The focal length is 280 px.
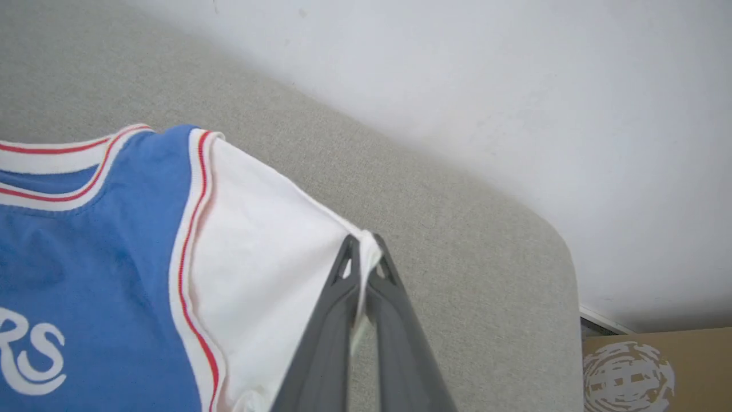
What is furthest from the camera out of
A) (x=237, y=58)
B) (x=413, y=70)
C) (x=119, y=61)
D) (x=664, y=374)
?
(x=664, y=374)

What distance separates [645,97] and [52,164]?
557mm

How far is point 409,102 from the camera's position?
16.23 inches

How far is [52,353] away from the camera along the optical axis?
5.77 inches

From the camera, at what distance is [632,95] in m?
0.302

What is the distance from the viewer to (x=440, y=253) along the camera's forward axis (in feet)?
0.979

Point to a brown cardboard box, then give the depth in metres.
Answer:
[657,372], 0.520 metres

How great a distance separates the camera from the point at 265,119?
1.016 feet

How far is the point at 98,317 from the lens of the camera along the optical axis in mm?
158

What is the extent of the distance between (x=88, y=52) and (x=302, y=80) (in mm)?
253

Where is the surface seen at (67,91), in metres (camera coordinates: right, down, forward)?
(-0.273, -0.104, 0.248)

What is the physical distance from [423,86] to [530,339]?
1.078 feet

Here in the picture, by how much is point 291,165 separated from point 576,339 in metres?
0.373

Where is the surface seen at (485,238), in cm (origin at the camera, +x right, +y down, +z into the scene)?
(14.3, 4.0, 33.3)

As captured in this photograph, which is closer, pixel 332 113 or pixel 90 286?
pixel 90 286

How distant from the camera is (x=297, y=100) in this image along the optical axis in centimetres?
35.2

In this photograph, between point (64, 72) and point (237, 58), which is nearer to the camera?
point (64, 72)

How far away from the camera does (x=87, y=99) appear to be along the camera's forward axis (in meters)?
0.251
